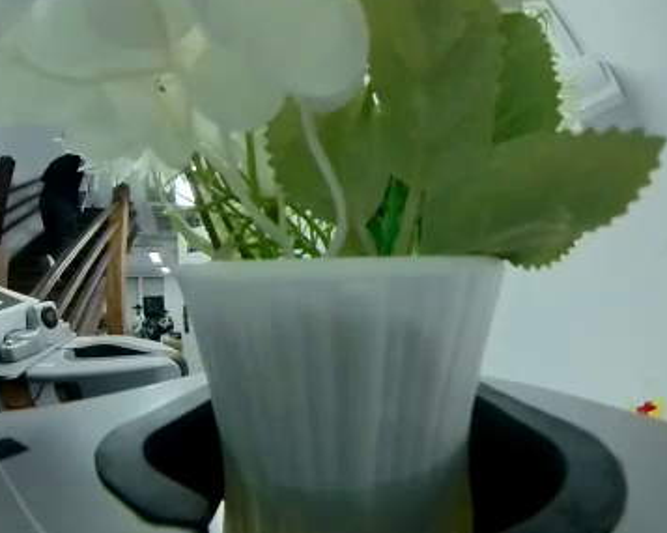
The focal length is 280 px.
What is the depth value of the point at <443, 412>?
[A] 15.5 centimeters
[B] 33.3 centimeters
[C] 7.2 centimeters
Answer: C
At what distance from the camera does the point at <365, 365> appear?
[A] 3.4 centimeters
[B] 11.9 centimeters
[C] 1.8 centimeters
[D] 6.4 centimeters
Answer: D
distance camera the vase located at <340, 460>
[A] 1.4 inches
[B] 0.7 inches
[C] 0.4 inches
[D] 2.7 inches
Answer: D
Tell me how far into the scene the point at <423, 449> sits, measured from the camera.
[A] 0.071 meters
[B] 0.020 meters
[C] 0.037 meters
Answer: A
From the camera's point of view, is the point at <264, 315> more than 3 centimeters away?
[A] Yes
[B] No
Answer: A
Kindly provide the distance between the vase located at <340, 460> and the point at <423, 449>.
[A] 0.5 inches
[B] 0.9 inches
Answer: B
